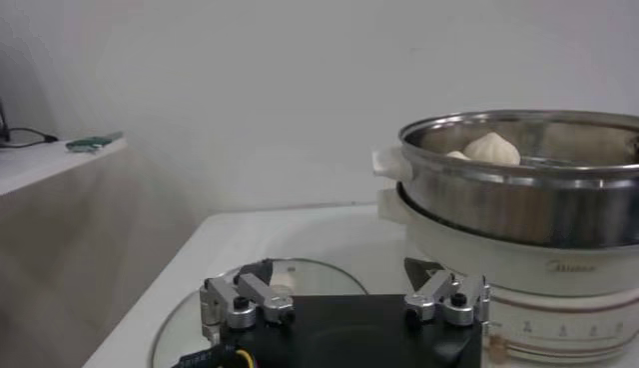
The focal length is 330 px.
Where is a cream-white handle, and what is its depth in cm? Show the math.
Pixel: (391, 165)
Edge pixels: (372, 164), (409, 164)
Span in the image = 409 - 372 = 37 px
Actual span: about 4.4 cm
Distance = focal length * actual span / span in the image = 330 * 4.4 / 37 = 39.2 cm
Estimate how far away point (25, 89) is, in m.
0.718
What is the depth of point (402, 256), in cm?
55.7
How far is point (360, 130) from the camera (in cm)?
71.1
